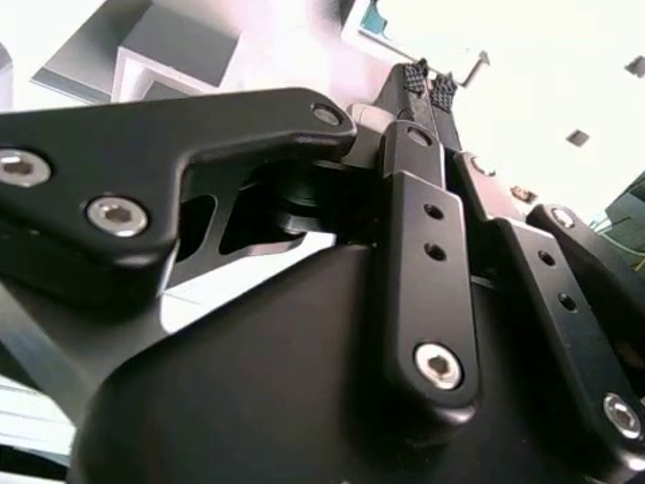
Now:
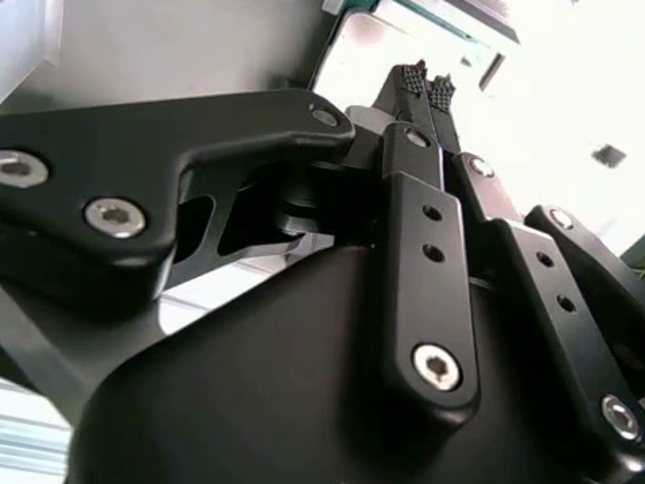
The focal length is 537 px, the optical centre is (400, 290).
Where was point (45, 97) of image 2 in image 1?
[137, 2]
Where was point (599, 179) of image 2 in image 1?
[630, 90]
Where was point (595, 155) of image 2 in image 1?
[628, 65]
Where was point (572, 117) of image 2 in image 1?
[609, 26]
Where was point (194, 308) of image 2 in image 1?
hidden
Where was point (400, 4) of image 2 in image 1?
out of view
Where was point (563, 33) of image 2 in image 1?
out of view
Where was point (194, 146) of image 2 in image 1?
on the gripper
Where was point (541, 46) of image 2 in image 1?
out of view
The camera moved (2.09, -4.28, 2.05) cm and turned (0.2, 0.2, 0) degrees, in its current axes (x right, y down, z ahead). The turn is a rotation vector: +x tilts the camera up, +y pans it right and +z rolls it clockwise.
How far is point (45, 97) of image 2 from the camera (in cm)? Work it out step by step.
In image 1: (137, 2)
Lens distortion: too large to triangulate
Depth by eye: about 18.0 cm
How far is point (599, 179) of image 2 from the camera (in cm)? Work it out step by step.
In image 1: (630, 90)
Lens distortion: small
With the camera's turn undone = (630, 90) rotated by (-0.2, -0.2, 0) degrees = (627, 92)
Disparity in y = 92 - 179 = -87 px
Pixels from centre = 92 - 290 = -198 px
Depth = (focal length * move down - pixels from centre * move ahead) / disparity = (537 * (-4.28) - (-198) * 2.05) / (-87) = (-2298.36 - (-405.9)) / (-87) = -1892.46 / (-87) = 21.8 cm
